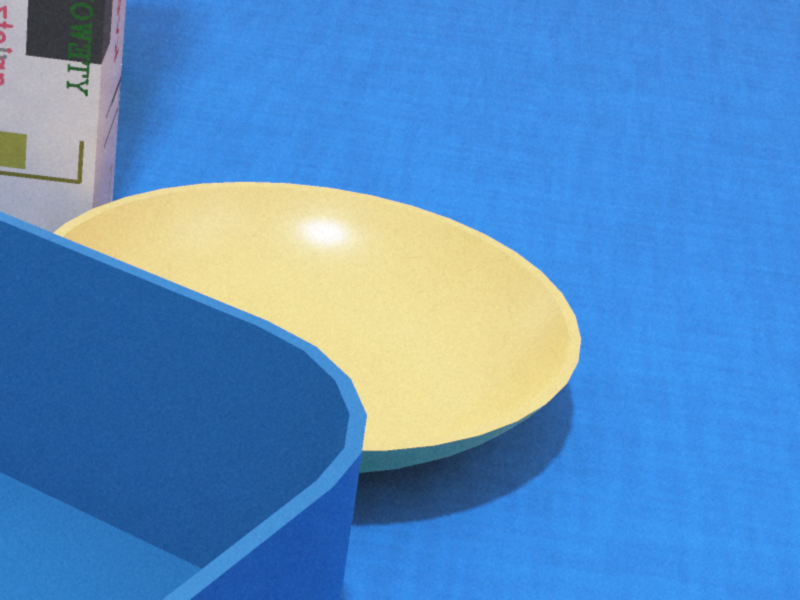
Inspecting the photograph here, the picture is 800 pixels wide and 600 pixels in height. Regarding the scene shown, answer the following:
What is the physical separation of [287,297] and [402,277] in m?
0.033

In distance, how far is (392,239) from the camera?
1.775ft

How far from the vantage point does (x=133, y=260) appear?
1.698ft

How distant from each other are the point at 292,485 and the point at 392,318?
14.0 cm

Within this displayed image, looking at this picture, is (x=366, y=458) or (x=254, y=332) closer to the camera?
(x=254, y=332)

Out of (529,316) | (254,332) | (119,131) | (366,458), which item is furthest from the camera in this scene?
(119,131)

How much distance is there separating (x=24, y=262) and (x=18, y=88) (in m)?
0.103

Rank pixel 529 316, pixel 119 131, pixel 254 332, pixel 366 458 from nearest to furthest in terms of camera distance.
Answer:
pixel 254 332 → pixel 366 458 → pixel 529 316 → pixel 119 131

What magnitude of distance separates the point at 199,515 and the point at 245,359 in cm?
4.3

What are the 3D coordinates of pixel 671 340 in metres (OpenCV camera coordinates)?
(0.078, 0.012, 0.550)

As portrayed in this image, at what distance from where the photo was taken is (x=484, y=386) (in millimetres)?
495

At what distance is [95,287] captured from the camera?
1.331ft

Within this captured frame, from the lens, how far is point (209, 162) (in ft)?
2.029

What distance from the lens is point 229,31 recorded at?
2.391ft

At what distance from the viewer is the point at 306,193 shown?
0.545 meters

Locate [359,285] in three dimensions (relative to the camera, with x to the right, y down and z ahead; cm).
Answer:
(-1.1, -0.4, 53.6)

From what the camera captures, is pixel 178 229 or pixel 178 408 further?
pixel 178 229

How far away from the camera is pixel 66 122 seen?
50.8 cm

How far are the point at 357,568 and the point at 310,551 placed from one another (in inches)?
3.71

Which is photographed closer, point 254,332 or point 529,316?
point 254,332

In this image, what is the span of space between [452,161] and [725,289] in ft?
0.363

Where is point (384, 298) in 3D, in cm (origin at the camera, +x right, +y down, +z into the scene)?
(-0.4, 0.0, 53.3)

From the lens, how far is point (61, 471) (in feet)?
1.413
